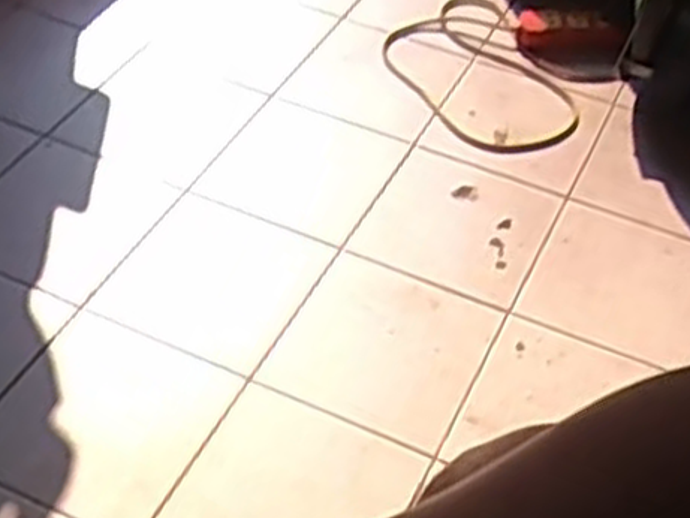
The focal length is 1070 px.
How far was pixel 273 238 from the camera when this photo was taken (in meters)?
1.174

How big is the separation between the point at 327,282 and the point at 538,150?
31.6cm

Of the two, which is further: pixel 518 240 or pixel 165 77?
pixel 165 77

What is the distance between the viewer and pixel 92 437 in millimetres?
1012

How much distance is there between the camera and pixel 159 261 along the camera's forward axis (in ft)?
3.765

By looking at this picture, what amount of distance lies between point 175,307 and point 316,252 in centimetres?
16.0

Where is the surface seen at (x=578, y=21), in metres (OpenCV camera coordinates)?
(0.313, -0.318, 1.399)

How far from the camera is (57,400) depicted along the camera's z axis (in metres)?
1.041

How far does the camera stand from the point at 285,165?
1.253 metres

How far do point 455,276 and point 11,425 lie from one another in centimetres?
46.4

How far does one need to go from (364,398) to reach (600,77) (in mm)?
571

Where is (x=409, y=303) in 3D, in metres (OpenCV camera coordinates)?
(0.068, 0.046, 1.125)

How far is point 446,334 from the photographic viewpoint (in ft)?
3.613

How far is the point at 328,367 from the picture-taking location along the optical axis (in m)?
1.056

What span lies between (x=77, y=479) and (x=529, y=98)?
73.3 cm

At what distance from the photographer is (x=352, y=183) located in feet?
4.017

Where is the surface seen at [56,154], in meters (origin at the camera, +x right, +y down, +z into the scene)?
(-0.334, -0.122, 1.265)

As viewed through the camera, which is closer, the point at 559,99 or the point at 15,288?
the point at 15,288

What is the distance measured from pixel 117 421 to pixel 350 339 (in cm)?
23.6

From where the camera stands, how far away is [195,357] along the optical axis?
1.062m

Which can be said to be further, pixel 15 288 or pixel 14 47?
pixel 14 47
